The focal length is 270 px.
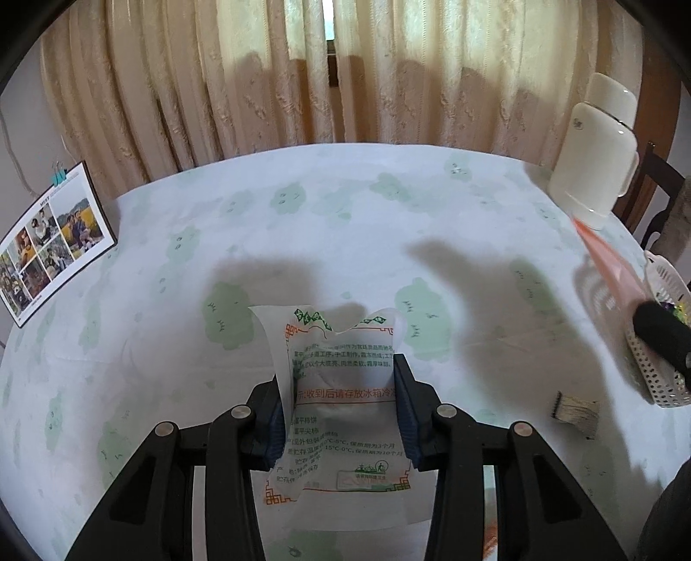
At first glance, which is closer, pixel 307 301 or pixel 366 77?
pixel 307 301

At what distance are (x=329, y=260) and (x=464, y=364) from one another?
139 mm

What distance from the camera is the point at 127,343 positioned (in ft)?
0.589

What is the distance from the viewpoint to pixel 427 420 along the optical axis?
0.241ft

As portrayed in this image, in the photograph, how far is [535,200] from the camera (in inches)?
11.82

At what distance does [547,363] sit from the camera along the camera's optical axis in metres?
0.158

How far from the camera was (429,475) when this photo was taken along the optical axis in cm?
12.2

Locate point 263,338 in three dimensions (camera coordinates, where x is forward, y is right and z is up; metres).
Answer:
(0.184, -0.058, -0.033)

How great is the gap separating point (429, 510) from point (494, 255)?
0.740 ft

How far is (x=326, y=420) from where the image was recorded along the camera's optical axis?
98 mm

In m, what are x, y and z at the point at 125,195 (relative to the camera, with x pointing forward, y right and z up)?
(0.312, -0.371, 0.166)

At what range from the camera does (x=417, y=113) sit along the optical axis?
67.8cm

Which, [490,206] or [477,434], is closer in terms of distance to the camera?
[477,434]

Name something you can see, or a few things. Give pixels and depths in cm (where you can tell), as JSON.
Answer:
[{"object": "photo calendar", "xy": [48, 237]}, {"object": "small striped packet", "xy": [577, 410]}, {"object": "round table", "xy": [346, 207], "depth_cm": 27.7}]

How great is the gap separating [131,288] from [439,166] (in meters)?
0.422

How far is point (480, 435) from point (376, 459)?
0.158 ft

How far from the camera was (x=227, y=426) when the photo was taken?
0.069 meters

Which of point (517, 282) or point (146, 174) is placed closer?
point (517, 282)
